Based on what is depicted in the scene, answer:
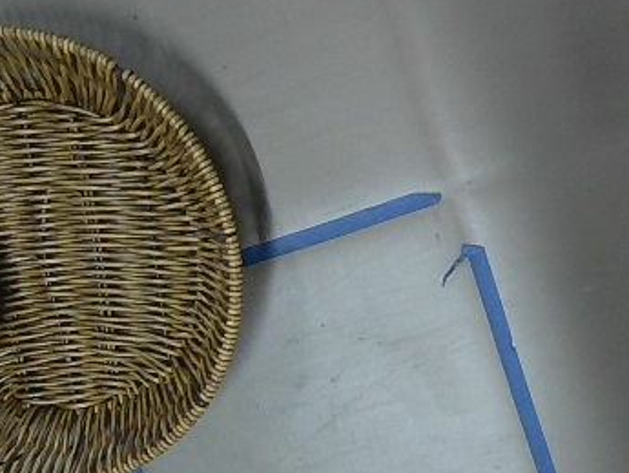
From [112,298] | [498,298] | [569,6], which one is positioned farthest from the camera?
[112,298]

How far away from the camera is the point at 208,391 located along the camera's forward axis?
466 millimetres

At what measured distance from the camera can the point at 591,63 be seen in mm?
425

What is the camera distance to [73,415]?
1.679 ft

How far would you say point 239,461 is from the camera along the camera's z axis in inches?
20.14

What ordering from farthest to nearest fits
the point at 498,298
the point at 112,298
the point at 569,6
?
the point at 112,298 → the point at 498,298 → the point at 569,6

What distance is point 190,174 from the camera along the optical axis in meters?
0.456

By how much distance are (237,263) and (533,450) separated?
0.196 metres

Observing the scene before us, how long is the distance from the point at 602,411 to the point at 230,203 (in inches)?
9.34

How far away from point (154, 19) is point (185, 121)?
5.5 cm

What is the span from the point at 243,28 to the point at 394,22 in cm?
8.1

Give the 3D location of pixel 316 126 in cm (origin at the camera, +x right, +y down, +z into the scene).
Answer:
(0.1, -5.9, 46.3)

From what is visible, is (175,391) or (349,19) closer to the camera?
(349,19)

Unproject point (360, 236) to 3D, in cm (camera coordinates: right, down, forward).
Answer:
(2.5, 0.0, 46.9)

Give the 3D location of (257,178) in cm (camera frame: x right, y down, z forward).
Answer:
(-3.0, -3.2, 47.6)

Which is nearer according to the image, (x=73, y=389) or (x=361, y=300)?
(x=361, y=300)

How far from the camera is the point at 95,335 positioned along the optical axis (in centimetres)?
50.3

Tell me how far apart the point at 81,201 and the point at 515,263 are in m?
0.241

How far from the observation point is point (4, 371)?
52.0cm

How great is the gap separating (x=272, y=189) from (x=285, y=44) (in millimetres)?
77

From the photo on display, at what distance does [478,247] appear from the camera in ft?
1.495

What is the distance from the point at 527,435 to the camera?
18.48 inches

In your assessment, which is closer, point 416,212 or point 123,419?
point 416,212
